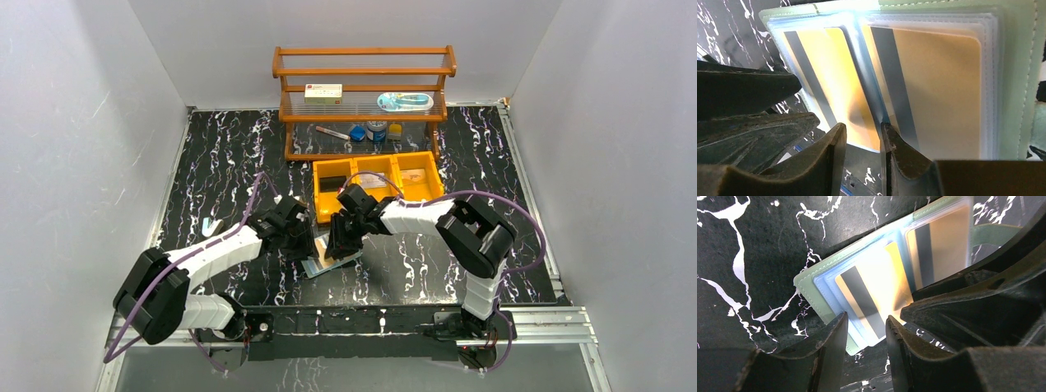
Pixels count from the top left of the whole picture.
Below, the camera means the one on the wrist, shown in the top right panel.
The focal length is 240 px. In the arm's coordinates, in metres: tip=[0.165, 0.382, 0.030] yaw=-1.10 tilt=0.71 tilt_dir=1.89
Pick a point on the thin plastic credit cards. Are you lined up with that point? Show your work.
Thin plastic credit cards: pixel (937, 92)
Going straight down, the gripper lands at: (869, 120)
Offset right in the image: about 0.039 m
Offset up in the image: about 0.048 m
Image right, in the arm's axes = (cos(yaw), sin(yaw)) = (cos(-1.10), sin(-1.10)) = (0.454, -0.891)
Image up, in the arm's axes = (-sin(yaw), cos(yaw)) = (0.891, 0.454)
Move = offset right * image right + offset up * image up = 0.039 * (0.454, -0.891) + 0.048 * (0.891, 0.454) = (0.060, -0.013) m
New position = tip + move = (0.165, 0.382) + (0.060, -0.013) = (0.225, 0.369) m
Length of the move = sqrt(0.060^2 + (-0.013)^2) = 0.061 m
Lined up (within 0.02 m)? 0.061 >= 0.02, so no
